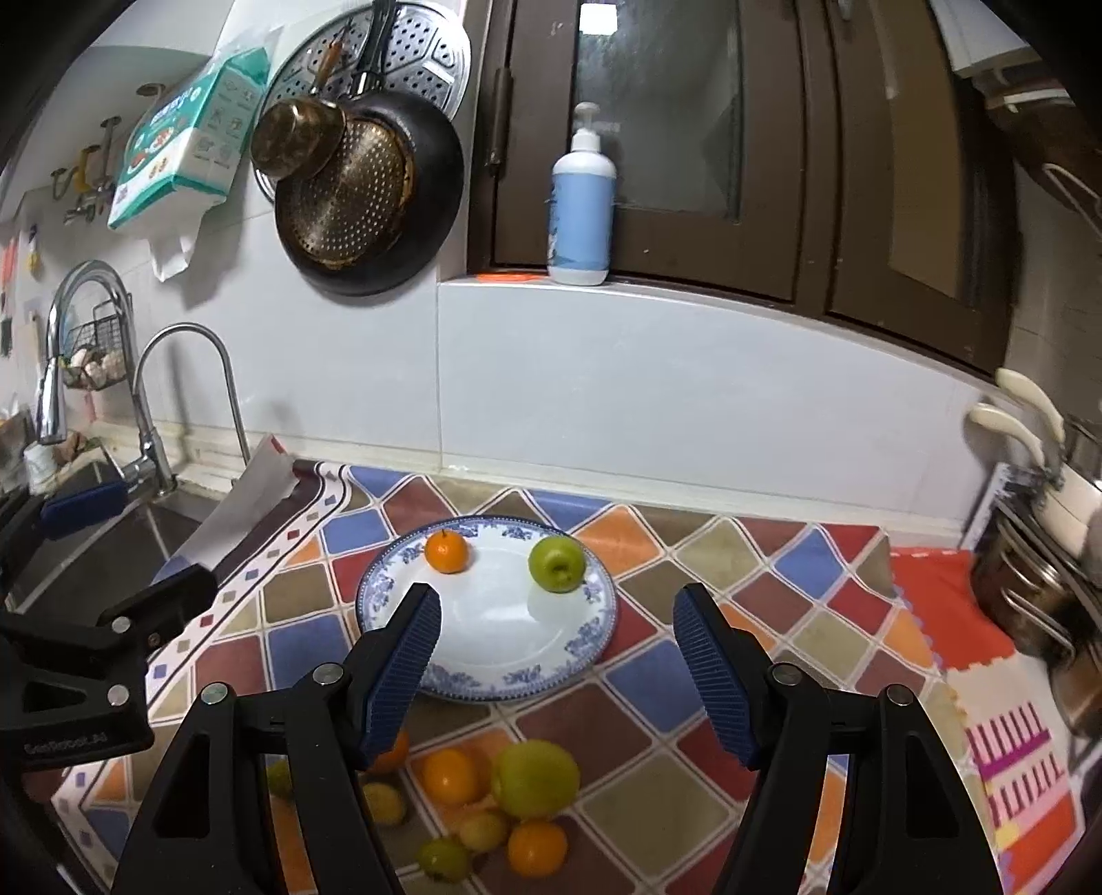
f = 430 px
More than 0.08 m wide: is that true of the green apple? nope
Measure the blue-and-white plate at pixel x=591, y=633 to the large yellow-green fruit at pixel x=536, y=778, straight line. 0.144 m
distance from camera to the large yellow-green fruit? 0.176 m
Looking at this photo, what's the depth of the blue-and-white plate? 0.311 m
